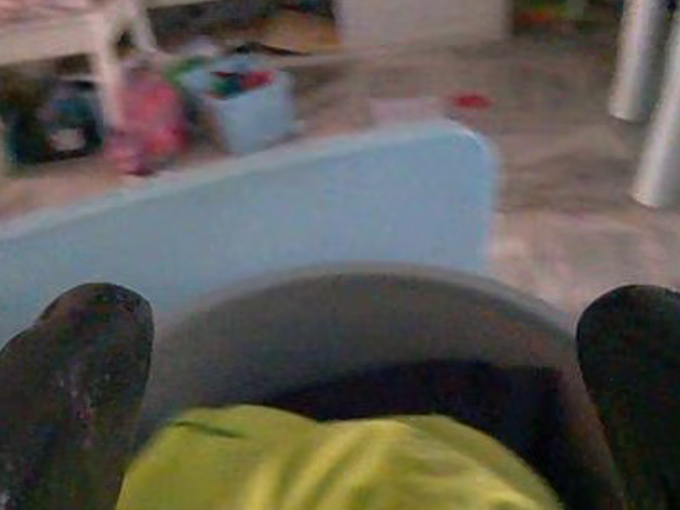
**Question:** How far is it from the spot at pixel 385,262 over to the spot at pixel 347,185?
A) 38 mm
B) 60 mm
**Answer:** B

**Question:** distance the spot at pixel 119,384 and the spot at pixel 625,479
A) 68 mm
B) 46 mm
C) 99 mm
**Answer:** A

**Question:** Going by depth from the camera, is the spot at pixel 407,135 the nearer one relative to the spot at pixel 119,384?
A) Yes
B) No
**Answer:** B

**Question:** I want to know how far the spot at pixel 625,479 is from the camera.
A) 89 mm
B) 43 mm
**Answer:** A

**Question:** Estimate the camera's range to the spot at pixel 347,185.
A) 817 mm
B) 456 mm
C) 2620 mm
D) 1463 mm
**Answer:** B

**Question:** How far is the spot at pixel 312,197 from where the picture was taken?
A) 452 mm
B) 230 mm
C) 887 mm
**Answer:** A

